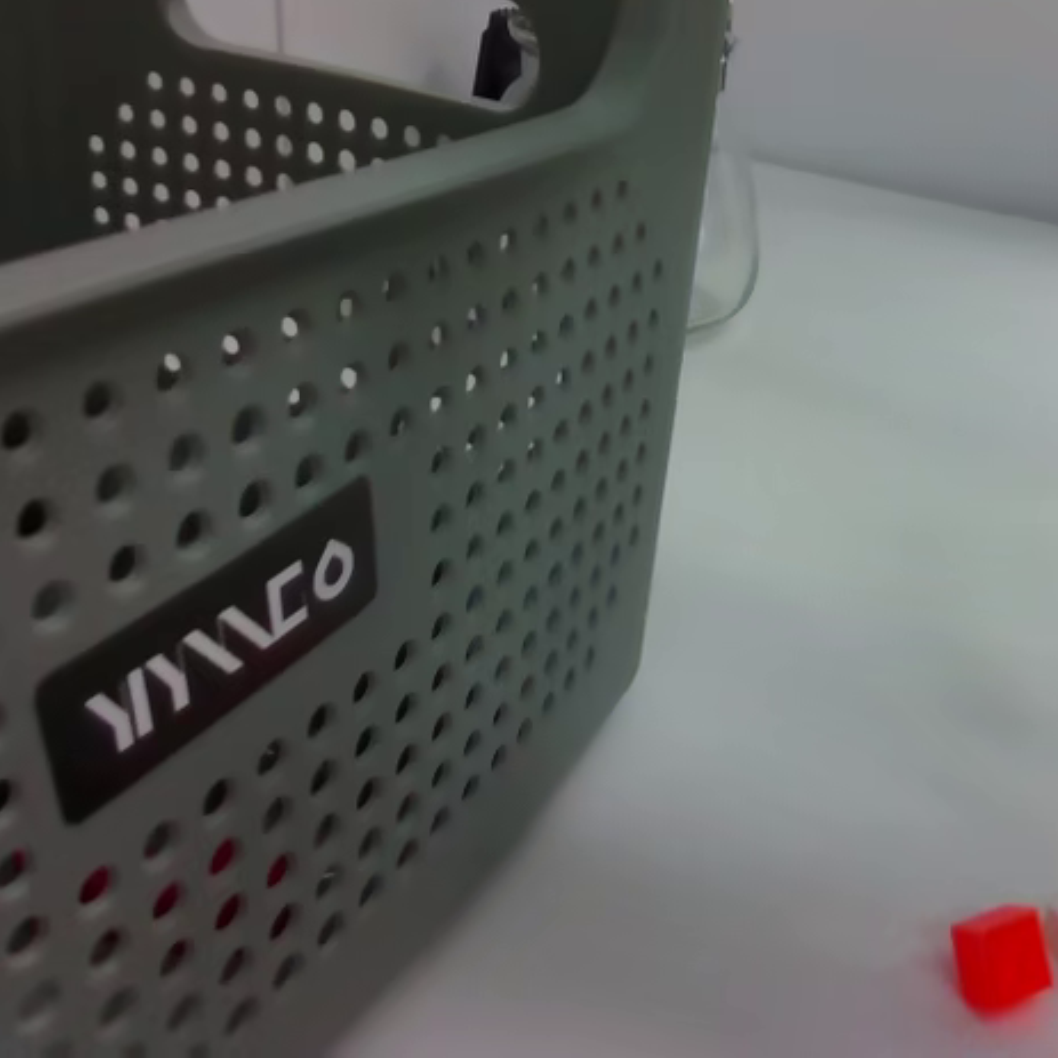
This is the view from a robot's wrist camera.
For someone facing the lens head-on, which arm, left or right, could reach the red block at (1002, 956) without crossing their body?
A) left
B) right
A)

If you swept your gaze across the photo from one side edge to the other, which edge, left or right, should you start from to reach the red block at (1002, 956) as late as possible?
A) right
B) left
B)

